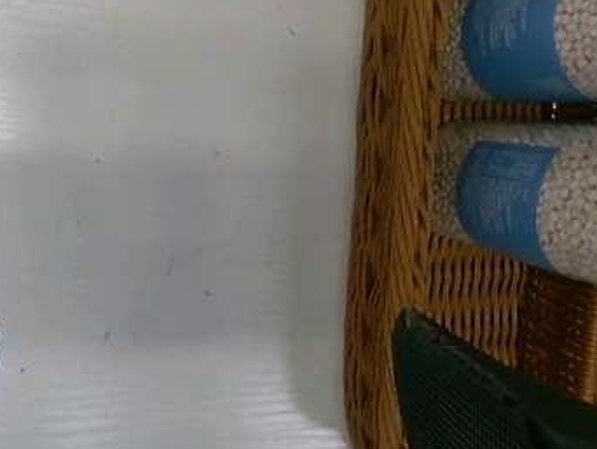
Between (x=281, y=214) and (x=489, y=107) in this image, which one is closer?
(x=281, y=214)

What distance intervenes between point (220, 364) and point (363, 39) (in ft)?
0.550

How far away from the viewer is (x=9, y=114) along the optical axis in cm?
27.6

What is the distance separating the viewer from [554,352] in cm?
35.4

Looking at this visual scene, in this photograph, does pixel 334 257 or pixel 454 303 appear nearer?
pixel 334 257

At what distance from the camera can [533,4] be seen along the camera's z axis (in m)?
0.254

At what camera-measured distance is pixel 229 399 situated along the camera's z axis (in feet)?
1.092

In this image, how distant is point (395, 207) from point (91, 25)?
0.148m

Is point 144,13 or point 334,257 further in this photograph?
point 334,257

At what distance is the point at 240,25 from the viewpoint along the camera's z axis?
30.6cm

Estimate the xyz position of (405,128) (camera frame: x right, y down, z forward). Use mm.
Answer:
(41, -38, 277)

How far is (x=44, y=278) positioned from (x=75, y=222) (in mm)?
28

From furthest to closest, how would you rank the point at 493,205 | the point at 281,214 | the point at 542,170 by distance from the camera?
the point at 281,214 → the point at 493,205 → the point at 542,170

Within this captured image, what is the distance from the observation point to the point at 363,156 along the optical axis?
1.080ft

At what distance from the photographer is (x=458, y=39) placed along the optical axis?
0.294 meters

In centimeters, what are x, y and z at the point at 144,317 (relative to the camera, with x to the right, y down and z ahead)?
(-7.2, 4.3, 31.1)

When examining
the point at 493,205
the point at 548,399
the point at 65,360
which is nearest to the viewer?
the point at 548,399

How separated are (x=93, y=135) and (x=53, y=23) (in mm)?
49

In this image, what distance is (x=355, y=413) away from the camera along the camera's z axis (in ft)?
1.120

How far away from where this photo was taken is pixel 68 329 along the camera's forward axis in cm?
29.9

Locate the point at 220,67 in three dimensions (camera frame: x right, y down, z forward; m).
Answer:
(-0.035, -0.070, 0.306)

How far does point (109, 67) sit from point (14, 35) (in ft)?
0.133

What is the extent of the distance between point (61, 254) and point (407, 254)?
148 millimetres
